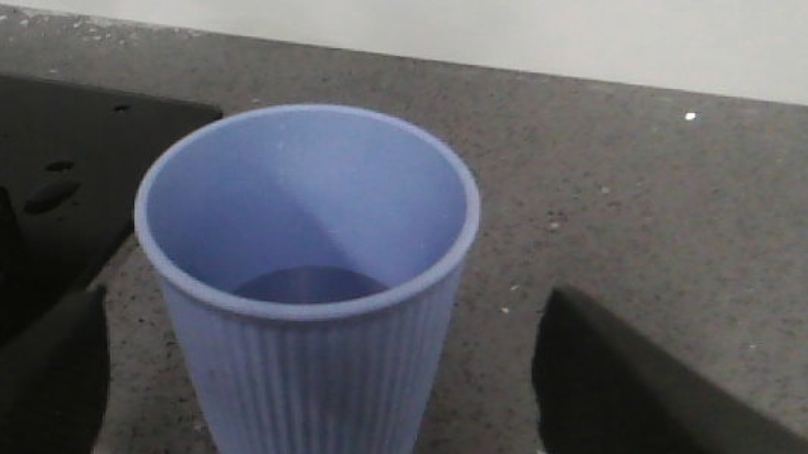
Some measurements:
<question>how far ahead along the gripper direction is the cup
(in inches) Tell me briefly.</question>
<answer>It's 1.2 in.</answer>
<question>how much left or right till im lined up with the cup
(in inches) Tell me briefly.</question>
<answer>Should be 0.3 in to the left.</answer>
